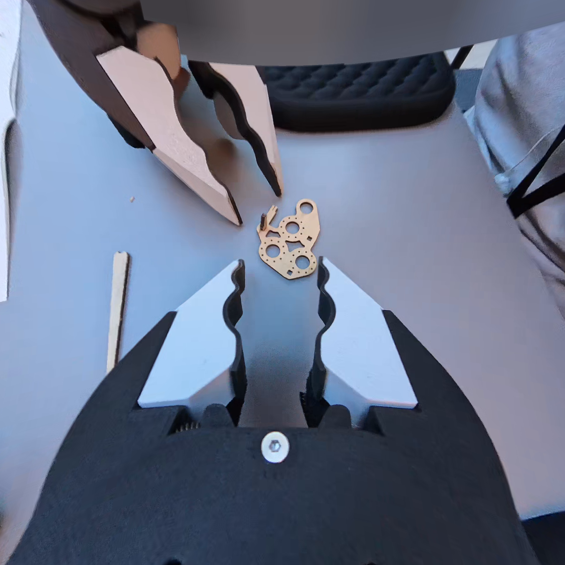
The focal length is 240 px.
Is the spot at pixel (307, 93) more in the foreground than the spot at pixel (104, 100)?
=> No
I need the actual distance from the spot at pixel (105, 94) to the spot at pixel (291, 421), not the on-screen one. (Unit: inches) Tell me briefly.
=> roughly 7.7 inches
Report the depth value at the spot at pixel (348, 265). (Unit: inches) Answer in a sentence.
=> I'd say 6.7 inches.
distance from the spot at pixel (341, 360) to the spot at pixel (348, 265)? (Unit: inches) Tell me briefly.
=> Approximately 4.2 inches.
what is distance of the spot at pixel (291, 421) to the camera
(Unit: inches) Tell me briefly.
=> 5.5 inches, roughly.
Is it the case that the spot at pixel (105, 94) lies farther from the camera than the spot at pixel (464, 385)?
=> No
